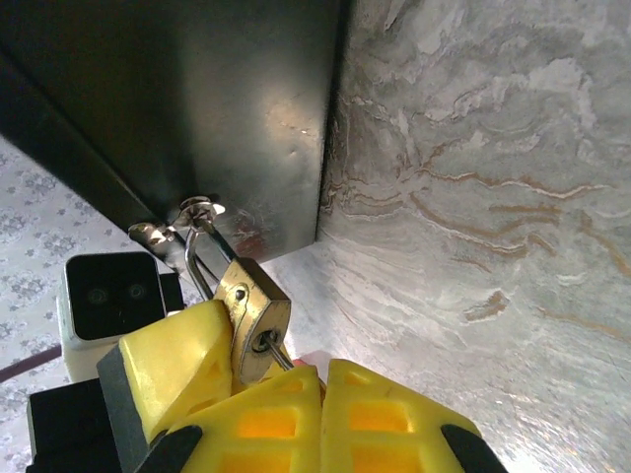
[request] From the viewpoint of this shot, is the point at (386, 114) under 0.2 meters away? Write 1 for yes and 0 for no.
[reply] 1
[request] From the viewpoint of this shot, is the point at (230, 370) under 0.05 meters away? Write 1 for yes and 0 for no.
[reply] 0
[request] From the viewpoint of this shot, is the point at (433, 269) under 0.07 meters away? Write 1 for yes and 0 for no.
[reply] 0
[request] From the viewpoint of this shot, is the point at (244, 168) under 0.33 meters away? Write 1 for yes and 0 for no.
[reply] 1
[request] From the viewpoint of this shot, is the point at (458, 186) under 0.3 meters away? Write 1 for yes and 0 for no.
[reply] 1
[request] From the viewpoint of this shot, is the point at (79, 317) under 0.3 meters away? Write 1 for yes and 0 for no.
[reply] 1
